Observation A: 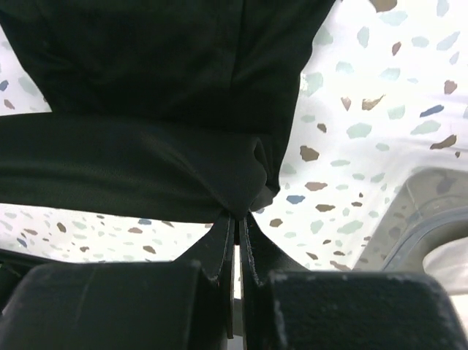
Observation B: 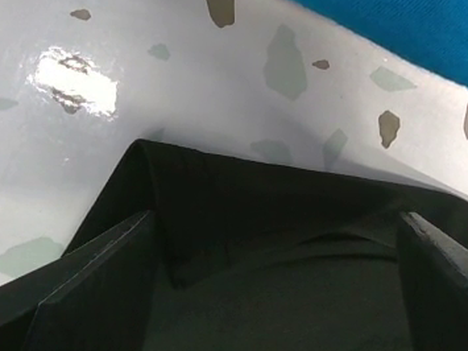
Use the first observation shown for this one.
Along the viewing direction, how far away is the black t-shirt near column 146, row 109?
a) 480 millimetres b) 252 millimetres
b
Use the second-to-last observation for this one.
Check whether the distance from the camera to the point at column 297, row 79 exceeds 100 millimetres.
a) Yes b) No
a
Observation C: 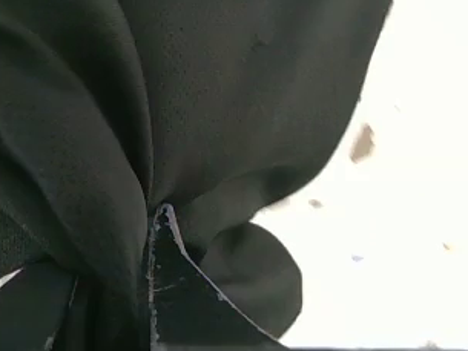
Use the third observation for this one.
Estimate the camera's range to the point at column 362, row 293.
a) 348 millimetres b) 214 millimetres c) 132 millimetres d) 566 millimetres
a
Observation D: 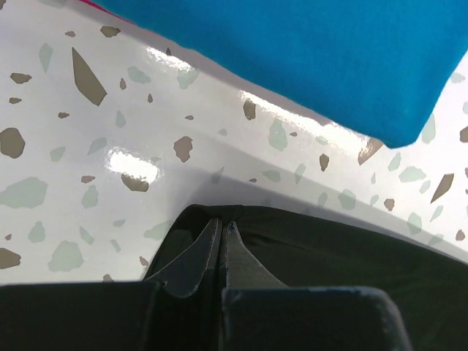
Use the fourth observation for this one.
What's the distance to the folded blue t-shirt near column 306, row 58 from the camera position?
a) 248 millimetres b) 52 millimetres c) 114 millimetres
c
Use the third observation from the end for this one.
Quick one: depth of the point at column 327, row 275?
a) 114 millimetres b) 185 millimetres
b
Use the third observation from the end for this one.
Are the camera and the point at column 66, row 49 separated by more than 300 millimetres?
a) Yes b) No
b
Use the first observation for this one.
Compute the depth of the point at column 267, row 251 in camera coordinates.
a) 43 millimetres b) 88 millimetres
b
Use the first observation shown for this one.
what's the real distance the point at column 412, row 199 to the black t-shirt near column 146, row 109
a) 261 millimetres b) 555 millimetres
a
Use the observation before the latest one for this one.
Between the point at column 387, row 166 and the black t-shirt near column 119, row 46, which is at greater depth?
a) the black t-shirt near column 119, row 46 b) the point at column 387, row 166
b
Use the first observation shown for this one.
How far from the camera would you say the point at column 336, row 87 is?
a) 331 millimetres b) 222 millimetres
b
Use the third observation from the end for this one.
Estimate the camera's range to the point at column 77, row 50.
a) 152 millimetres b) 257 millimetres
a
